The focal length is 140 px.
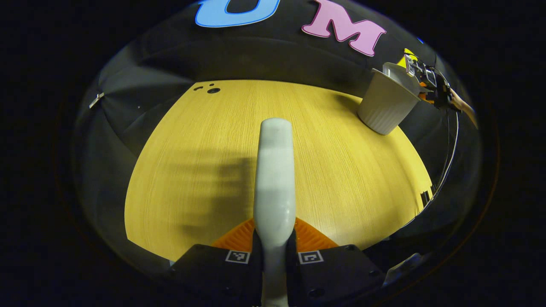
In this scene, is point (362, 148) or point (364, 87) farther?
point (364, 87)

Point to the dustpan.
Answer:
[399, 72]

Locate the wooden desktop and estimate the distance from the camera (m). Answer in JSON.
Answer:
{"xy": [192, 170], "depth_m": 0.243}

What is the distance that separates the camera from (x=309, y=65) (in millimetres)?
455

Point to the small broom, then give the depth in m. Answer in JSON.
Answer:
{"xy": [275, 170], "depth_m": 0.119}

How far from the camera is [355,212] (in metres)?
0.219

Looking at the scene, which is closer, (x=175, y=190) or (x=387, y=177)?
(x=175, y=190)

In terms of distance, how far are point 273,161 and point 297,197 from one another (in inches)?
5.76

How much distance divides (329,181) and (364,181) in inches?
3.94

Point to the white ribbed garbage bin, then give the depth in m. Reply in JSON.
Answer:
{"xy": [384, 106], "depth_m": 0.317}

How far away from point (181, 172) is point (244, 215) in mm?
166

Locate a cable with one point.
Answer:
(452, 155)

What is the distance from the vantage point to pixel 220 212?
0.202 m

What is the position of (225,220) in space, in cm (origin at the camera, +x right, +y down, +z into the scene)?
(-7.8, 12.1, 19.5)

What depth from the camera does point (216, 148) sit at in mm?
286

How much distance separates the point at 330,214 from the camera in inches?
8.56

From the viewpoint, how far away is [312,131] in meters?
0.355

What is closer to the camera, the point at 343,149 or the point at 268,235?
the point at 268,235

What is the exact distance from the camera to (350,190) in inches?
9.89

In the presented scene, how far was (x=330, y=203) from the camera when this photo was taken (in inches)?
9.14

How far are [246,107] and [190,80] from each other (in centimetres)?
42.3

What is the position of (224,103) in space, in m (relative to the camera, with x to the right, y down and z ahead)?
(-0.161, -0.197, 0.402)
